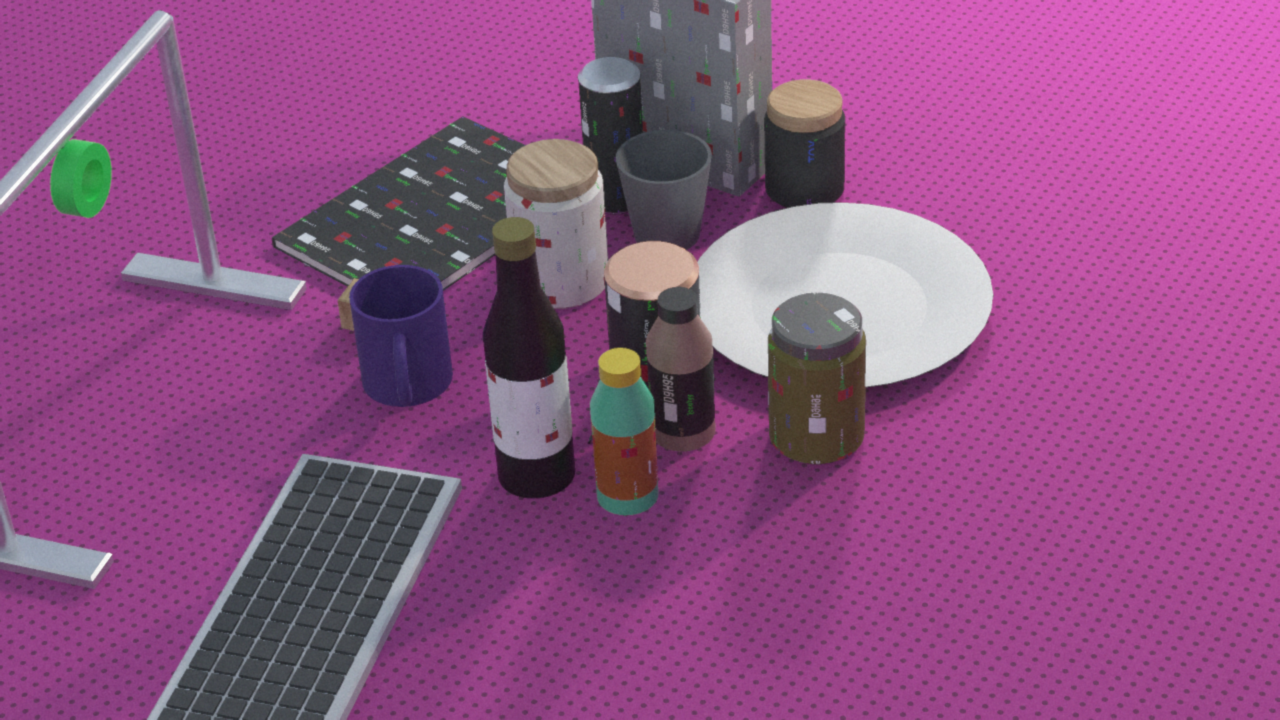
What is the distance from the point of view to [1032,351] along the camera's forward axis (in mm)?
1954

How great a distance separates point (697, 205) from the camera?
2.054 meters

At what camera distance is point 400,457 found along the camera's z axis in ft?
6.191

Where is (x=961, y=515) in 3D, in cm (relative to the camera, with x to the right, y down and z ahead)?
(24.0, 11.6, 180.7)

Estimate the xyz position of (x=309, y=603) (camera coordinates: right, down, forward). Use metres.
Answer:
(-0.237, 0.175, 1.741)

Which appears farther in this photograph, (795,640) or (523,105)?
(523,105)

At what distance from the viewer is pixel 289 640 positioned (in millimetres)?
1712

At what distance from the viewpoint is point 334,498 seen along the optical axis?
183.2cm

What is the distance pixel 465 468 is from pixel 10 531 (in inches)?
13.52

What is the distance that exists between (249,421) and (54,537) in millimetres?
184

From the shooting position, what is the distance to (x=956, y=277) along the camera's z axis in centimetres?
201.4

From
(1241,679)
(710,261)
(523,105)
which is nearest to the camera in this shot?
(1241,679)

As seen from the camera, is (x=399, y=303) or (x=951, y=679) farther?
(x=399, y=303)

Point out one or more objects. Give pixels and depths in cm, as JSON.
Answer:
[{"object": "can", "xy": [610, 119], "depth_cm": 206.0}, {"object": "bottle", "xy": [623, 436], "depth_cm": 177.4}]

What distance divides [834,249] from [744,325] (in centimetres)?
13.1

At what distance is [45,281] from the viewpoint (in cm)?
208.8

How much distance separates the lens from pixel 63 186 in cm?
178.2

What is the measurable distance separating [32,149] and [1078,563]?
32.14 inches
